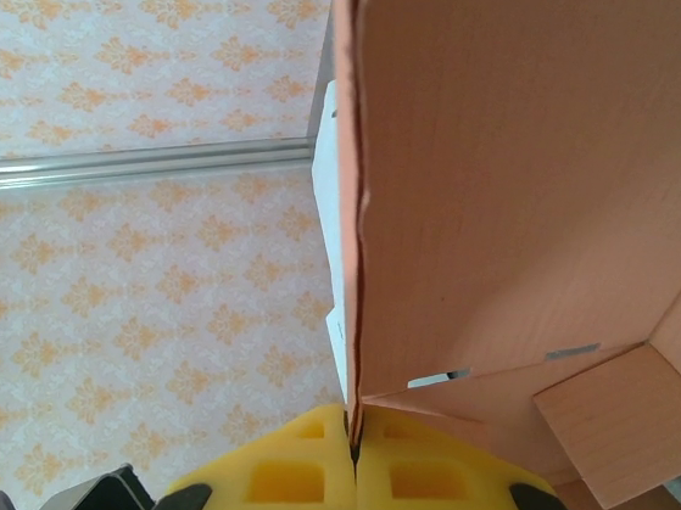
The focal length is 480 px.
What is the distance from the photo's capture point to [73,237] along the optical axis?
0.696 metres

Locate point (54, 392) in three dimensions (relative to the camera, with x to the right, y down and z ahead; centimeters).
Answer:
(-37.4, 18.0, 63.4)

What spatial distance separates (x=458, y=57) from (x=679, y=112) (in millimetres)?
44

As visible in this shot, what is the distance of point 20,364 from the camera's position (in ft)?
2.091

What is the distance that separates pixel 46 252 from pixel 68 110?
0.683 ft

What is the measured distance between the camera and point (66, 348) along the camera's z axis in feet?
2.141

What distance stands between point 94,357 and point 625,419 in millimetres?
676

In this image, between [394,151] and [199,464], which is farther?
[199,464]

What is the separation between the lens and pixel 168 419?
2.122 feet

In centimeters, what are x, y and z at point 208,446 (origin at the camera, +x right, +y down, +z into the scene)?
(-17.6, 25.6, 64.5)

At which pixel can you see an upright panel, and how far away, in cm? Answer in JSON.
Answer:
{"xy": [537, 146], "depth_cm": 7.2}

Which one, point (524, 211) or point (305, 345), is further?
point (305, 345)

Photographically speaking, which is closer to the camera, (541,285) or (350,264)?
(350,264)

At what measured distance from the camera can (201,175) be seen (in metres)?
0.757

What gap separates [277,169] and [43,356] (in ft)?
1.387

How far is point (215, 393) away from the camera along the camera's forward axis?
0.666 metres

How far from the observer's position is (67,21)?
1.569 ft

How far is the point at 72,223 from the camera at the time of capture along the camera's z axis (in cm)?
70.2
